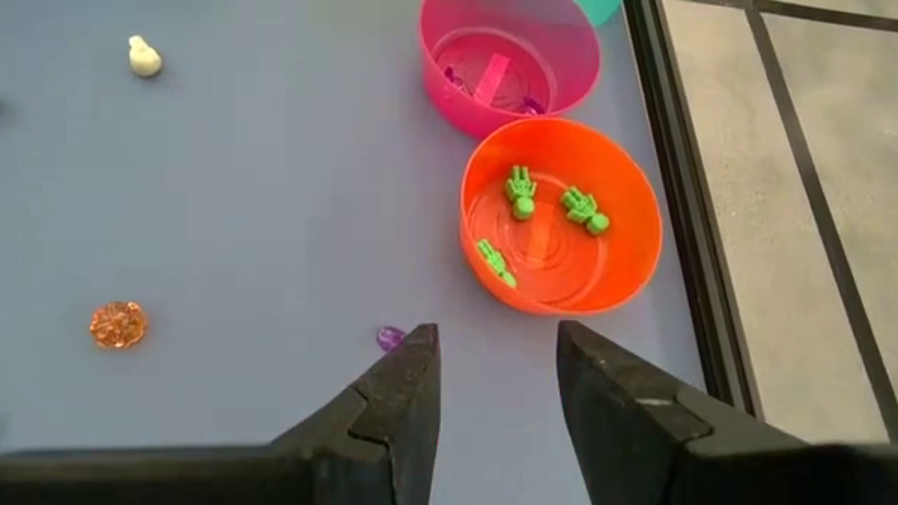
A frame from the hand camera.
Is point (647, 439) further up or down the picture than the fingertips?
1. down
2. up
1. down

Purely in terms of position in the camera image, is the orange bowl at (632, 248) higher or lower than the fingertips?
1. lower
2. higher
2. higher

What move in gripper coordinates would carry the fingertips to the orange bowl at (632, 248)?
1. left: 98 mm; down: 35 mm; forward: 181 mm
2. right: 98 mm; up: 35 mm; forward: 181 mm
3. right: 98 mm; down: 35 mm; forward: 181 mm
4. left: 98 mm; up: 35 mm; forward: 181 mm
3. right: 98 mm; down: 35 mm; forward: 181 mm

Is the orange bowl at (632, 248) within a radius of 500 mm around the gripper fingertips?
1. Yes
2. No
1. Yes

